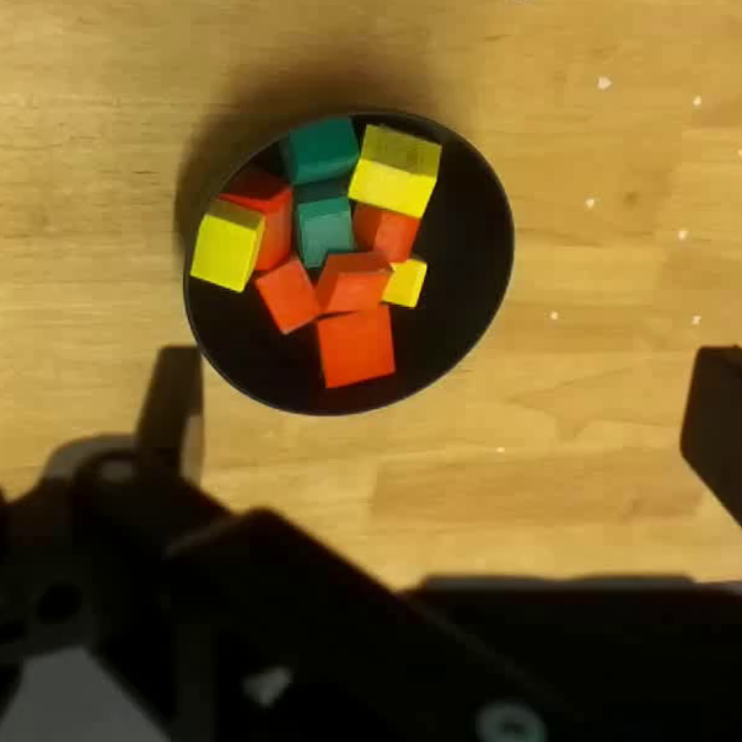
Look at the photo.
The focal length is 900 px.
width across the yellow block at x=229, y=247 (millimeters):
31
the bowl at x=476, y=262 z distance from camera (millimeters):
500
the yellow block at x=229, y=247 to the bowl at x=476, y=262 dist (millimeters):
142
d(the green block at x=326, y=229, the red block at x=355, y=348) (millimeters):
74
